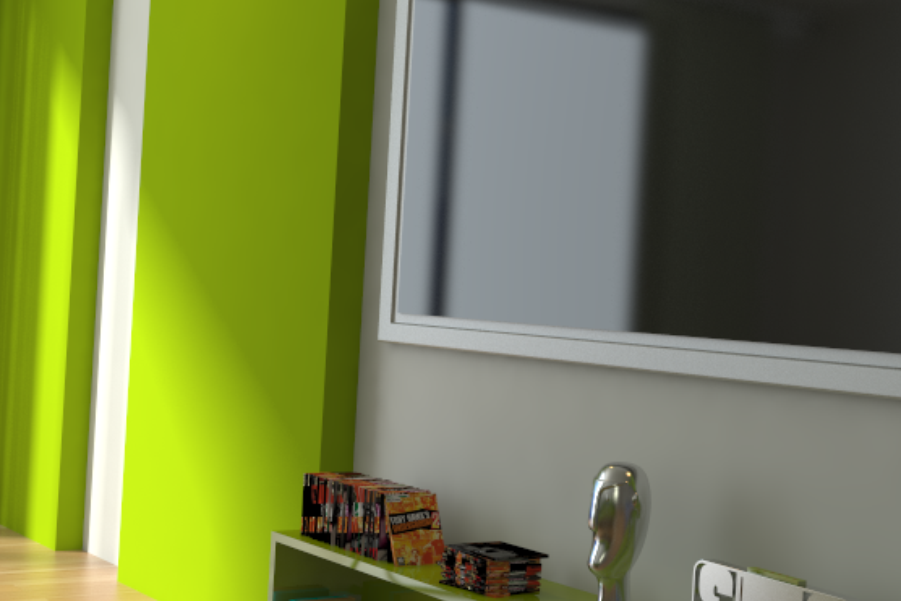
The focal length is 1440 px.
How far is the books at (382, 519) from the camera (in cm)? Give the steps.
Edges: (302, 501), (442, 536)
True size ≈ 32.7 cm
Size in pixels = sqrt((442 - 302)^2 + (536 - 501)^2) = 144 px
Depth = focal length * true size / size in pixels = 1440 * 32.7 / 144 = 327.0 cm
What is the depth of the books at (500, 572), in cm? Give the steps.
Edges: (443, 557), (540, 579)
True size ≈ 20.1 cm
Size in pixels = sqrt((540 - 443)^2 + (579 - 557)^2) = 99 px
Depth = focal length * true size / size in pixels = 1440 * 20.1 / 99 = 292.4 cm
